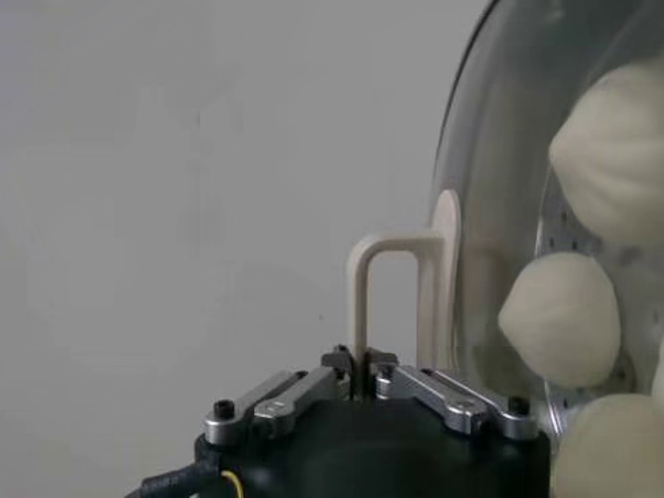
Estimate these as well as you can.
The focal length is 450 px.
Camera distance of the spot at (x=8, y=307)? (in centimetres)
50.4 cm.
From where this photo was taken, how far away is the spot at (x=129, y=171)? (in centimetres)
49.8 cm.
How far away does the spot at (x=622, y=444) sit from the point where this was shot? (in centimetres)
17.9 cm.
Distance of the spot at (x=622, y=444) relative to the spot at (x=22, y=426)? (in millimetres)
601 mm.
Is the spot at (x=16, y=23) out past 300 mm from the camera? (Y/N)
Y.
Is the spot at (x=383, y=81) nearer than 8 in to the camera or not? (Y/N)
N.
